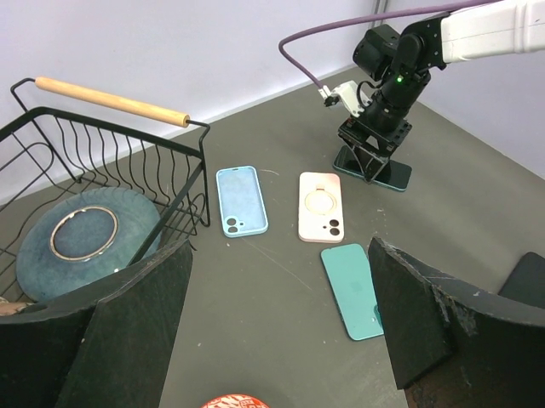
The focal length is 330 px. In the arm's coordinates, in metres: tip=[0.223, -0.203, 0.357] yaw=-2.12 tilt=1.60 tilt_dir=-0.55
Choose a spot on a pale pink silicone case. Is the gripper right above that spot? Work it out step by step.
Pale pink silicone case: pixel (320, 203)
Going straight down, the gripper lands at: (275, 404)
Error right in the picture ~ 0.076 m
Error up in the picture ~ 0.309 m
Picture right, in the arm's axes = (cos(yaw), sin(yaw)) = (cos(-2.12), sin(-2.12)) = (-0.522, -0.853)
Picture up, in the arm's axes = (-sin(yaw), cos(yaw)) = (0.853, -0.522)
Move = error right * picture right + error up * picture up = 0.076 * (-0.522, -0.853) + 0.309 * (0.853, -0.522) = (0.224, -0.226) m
New position = tip + move = (0.223, -0.203) + (0.224, -0.226) = (0.447, -0.429) m
Distance to move = sqrt(0.224**2 + (-0.226)**2) = 0.318 m
Lined up (within 0.02 m)? 0.318 >= 0.02, so no
